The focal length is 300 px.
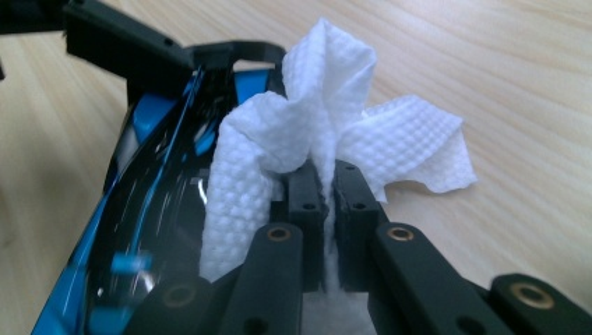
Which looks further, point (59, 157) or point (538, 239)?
point (59, 157)

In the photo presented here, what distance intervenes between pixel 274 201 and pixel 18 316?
4.37 inches

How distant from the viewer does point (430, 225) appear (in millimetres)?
105

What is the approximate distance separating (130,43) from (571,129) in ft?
0.535

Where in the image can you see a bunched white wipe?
[328, 126]

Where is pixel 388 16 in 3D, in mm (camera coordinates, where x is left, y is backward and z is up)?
(-51, -166, 83)

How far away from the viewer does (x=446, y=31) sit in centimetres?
15.3

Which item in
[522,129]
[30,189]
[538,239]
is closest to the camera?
[538,239]

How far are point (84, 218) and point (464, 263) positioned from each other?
148 millimetres

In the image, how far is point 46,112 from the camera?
169 millimetres

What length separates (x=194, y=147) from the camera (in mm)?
97

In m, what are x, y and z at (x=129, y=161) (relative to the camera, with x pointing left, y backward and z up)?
(0.056, -0.102, 0.002)

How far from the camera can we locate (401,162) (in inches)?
3.77

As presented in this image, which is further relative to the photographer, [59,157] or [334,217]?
[59,157]

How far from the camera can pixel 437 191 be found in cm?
10.1

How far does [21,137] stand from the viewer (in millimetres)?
161

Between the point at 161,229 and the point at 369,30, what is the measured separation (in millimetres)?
143

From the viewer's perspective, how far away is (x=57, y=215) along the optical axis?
131 mm
